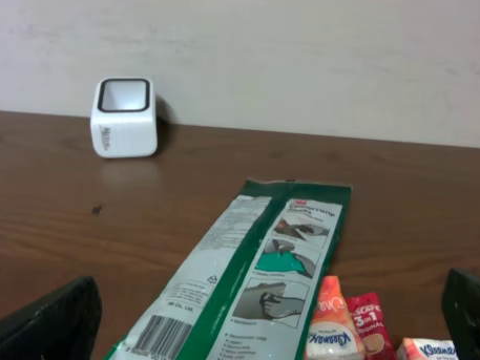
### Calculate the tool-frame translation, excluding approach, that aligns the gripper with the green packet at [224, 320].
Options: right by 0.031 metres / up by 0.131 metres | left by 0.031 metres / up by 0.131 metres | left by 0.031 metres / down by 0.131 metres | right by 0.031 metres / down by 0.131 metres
left by 0.031 metres / down by 0.131 metres

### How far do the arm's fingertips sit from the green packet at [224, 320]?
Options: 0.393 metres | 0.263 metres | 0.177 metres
0.177 metres

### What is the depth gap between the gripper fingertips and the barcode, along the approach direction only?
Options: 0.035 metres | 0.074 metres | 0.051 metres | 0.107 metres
0.107 metres

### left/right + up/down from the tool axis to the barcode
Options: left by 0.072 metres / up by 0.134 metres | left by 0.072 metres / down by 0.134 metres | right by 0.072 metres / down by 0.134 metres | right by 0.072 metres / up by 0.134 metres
left by 0.072 metres / down by 0.134 metres

